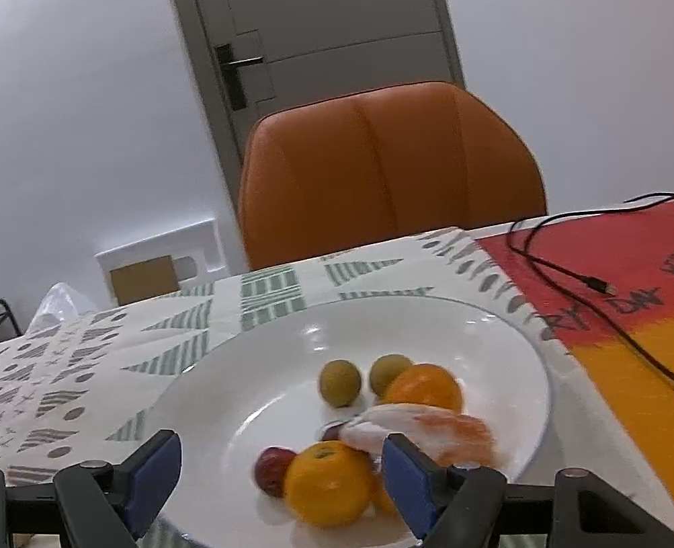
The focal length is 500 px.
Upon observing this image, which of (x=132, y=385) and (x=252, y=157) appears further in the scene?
(x=252, y=157)

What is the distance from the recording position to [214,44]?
1501 mm

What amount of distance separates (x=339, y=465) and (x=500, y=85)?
143.2 centimetres

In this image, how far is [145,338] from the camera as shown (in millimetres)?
427

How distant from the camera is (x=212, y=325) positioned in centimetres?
42.3

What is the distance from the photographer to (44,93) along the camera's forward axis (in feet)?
4.79

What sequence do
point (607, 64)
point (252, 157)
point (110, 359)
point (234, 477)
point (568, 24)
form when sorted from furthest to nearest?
point (568, 24) → point (607, 64) → point (252, 157) → point (110, 359) → point (234, 477)

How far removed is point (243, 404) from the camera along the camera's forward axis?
0.29m

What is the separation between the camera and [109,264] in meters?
1.66

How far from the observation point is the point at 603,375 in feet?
0.88

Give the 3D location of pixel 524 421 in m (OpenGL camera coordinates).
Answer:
(0.083, -0.062, -0.201)

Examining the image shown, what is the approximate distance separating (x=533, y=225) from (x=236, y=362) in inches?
14.24

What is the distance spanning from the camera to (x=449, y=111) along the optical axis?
768mm

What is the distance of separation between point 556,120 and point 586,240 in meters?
0.83

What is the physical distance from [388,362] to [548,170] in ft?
3.85

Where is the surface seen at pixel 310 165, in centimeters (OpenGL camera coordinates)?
(-3.7, 16.3, -73.8)

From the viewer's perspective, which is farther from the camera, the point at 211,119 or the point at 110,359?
the point at 211,119

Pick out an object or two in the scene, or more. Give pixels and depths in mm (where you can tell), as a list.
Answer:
- peeled citrus segment (426, 432)
- red plum (273, 466): 218 mm
- black cable (627, 335)
- white plate (520, 362): 237 mm
